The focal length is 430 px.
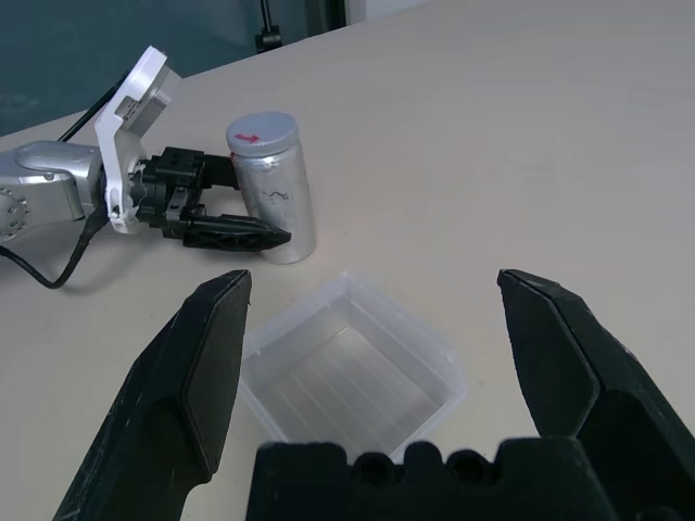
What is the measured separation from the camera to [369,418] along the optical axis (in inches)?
10.40

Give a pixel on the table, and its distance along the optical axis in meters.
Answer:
[542, 130], 0.495 meters

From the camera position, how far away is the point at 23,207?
297 millimetres

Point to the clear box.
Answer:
[354,375]

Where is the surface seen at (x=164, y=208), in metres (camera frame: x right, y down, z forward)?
(-0.125, -0.036, 0.307)

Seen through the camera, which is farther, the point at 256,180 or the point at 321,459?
the point at 256,180

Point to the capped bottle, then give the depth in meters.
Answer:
(273, 187), 0.313 meters

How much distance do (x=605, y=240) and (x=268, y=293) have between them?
28.4 centimetres

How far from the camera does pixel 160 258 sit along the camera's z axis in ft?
1.32

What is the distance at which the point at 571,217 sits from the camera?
382 millimetres

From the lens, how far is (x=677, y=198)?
38.6cm

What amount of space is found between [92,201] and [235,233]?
0.11m

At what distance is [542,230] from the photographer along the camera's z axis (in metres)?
0.37

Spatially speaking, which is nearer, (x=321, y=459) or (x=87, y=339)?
(x=321, y=459)

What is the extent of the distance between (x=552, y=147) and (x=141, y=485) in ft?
1.67

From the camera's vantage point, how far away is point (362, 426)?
10.28 inches

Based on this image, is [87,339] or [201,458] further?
[87,339]

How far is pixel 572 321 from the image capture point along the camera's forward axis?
0.302 feet

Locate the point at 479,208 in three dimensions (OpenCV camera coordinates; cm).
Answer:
(13.3, -4.8, 40.3)

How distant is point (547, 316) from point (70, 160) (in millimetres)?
329
